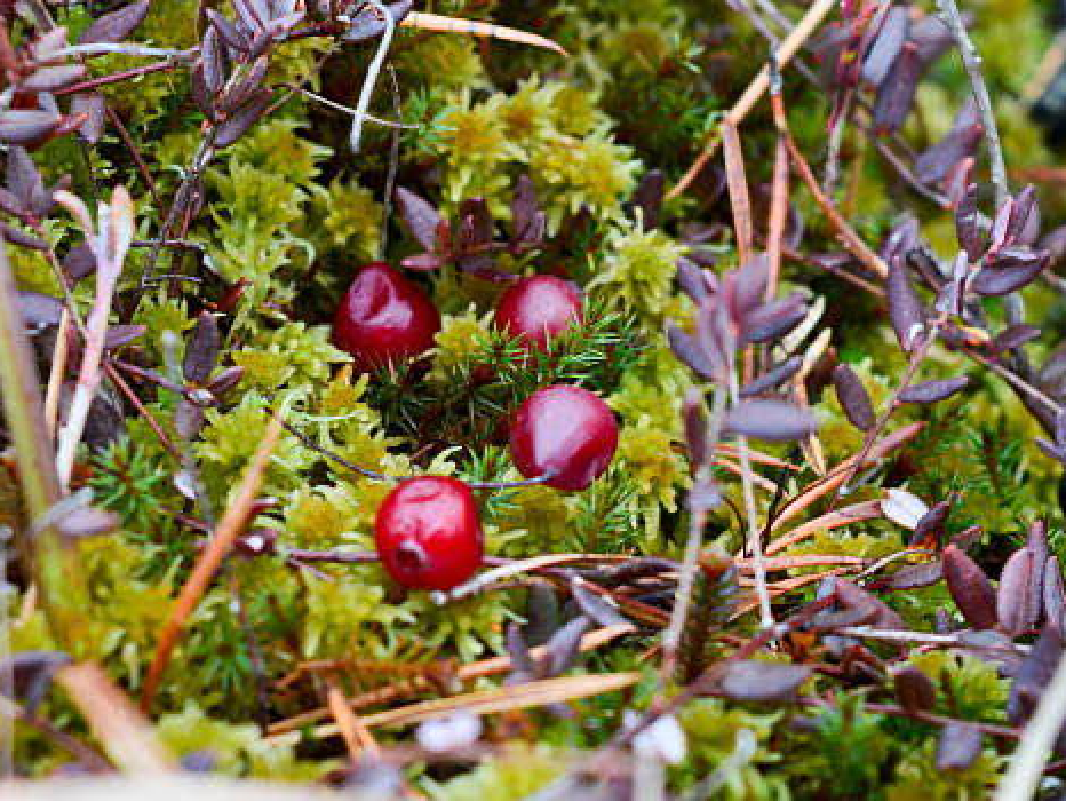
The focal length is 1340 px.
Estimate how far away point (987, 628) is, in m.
0.161
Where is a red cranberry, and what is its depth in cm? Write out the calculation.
Position in the image: (431, 534)
Endpoints: (426, 477), (433, 589)
Size in pixels = sqrt((433 - 426)**2 + (589 - 477)**2) = 112 px
Physical size ~ 1.2 cm
Depth = focal length * physical size / size in pixels = 1340 * 1.2 / 112 = 14.4 cm
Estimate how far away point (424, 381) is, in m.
0.185
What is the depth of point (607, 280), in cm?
19.7
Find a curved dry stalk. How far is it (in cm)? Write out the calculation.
Position in the image: (211, 559)
Endpoints: (142, 708), (280, 417)
Size in pixels = sqrt((280 - 142)**2 + (708 - 417)**2) = 322 px
Physical size ~ 3.5 cm
Depth = focal length * physical size / size in pixels = 1340 * 3.5 / 322 = 14.6 cm
